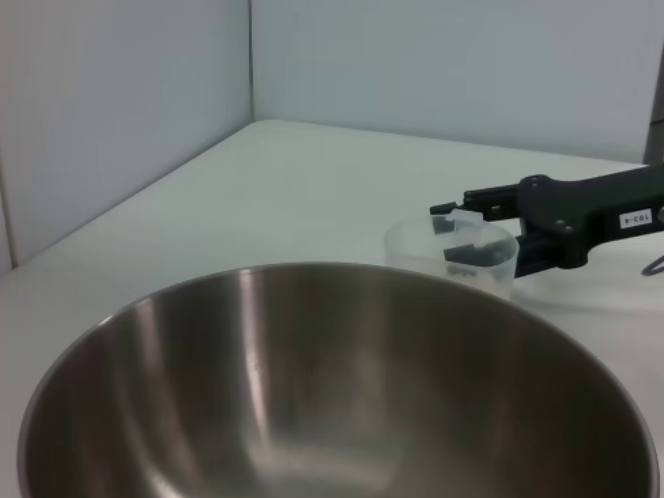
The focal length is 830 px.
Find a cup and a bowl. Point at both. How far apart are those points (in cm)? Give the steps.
Cup: pixel (453, 252), depth ~ 48.9 cm
Bowl: pixel (344, 412), depth ~ 40.0 cm
Gap in the image plane ~ 10.5 cm
Depth gap = 48.9 - 40.0 = 8.9 cm
Distance = sqrt(gap in the image plane**2 + depth gap**2) = sqrt(10.5**2 + 8.9**2) = 13.8 cm
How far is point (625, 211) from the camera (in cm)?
47.8
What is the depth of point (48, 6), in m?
0.581
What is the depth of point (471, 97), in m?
0.799
